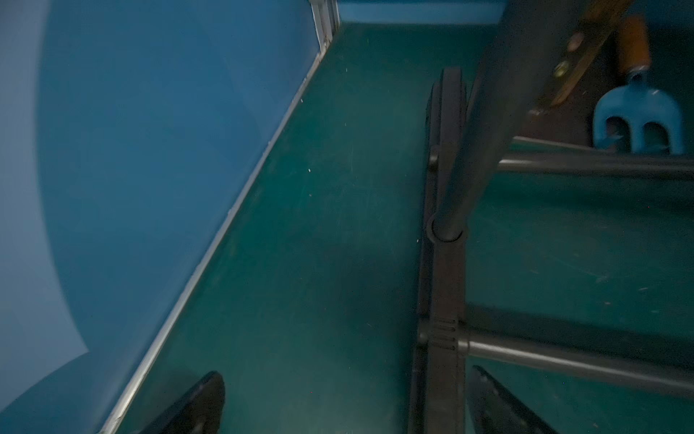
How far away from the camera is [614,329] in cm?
18.8

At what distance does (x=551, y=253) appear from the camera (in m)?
0.215

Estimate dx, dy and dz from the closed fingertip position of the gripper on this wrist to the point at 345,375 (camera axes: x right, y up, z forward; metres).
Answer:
(0.002, -0.060, 0.111)

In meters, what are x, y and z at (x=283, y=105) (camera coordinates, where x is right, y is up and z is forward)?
(-0.096, 0.196, 0.391)

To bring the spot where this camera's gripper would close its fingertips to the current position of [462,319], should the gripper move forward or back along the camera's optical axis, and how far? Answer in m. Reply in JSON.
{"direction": "forward", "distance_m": 0.084}

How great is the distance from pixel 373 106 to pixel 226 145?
0.670 feet

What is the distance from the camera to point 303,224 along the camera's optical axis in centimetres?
27.8

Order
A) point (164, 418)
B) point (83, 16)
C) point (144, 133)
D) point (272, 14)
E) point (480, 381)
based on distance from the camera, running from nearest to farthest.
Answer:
point (164, 418) < point (480, 381) < point (83, 16) < point (144, 133) < point (272, 14)

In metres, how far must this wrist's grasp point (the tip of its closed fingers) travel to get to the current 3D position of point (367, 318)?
0.131

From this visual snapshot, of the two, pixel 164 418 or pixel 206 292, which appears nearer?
pixel 164 418

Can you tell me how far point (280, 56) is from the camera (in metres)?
0.370

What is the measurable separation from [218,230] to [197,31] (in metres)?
0.206

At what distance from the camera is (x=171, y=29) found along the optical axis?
238 millimetres

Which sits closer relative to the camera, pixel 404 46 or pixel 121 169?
pixel 121 169

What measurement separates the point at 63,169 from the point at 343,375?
27.4 centimetres

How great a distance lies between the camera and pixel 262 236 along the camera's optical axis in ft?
0.927

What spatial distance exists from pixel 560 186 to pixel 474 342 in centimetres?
17.9

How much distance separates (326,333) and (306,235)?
0.327 feet

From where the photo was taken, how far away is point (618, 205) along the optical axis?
22.4cm

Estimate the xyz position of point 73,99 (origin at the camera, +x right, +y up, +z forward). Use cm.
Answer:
(-20.8, 9.9, 18.8)

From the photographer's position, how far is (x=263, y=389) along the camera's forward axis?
214 mm

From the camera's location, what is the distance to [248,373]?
0.223 m

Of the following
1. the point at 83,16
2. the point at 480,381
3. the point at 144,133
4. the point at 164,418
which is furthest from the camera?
the point at 144,133

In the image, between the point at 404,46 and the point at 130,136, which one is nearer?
the point at 130,136

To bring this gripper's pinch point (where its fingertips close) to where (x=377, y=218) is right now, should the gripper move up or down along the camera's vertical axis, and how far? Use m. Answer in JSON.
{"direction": "up", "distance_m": 0.067}

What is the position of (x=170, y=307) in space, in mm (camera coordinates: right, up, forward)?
(-195, -76, 275)

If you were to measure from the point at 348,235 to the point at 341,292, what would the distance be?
0.057 meters
